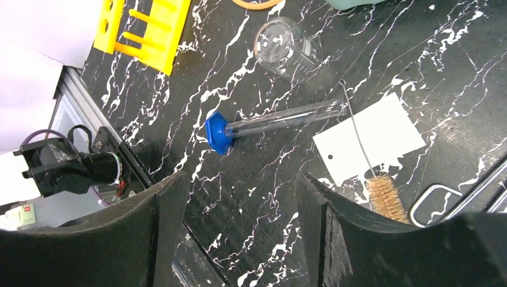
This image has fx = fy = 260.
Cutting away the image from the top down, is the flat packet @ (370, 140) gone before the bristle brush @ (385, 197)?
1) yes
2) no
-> 1) yes
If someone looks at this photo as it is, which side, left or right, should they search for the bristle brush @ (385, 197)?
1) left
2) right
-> 2) right
